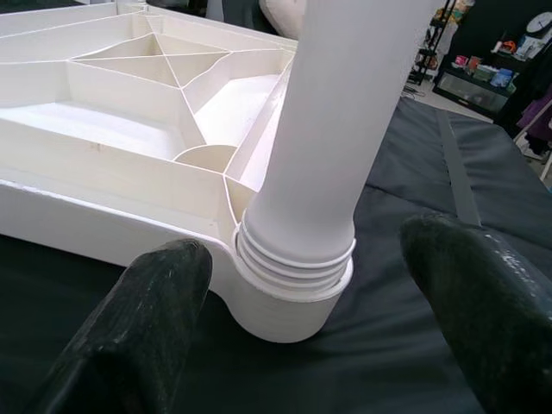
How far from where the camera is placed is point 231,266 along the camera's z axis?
141 millimetres

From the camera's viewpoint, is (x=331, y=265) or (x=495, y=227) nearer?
(x=331, y=265)

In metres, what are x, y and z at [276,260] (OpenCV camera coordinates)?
(0.000, 0.022, 0.129)

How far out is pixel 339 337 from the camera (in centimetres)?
15.7

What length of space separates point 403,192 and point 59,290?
10.37 inches

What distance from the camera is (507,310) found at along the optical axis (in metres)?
0.062

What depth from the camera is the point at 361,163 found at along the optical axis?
11.5 centimetres

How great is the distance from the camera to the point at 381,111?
0.106 meters

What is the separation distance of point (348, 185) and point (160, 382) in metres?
0.081

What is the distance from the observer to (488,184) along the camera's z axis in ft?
1.197

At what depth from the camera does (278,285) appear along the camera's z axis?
133mm

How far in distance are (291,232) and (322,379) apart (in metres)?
0.063

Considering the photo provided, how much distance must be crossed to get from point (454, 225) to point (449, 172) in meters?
0.327

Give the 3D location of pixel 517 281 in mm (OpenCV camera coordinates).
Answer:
(44, 15, 63)

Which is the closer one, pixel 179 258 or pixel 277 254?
pixel 179 258

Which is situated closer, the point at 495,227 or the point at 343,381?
the point at 343,381

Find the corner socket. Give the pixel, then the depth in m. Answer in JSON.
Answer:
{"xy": [285, 301], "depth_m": 0.135}

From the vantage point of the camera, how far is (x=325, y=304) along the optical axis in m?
0.143
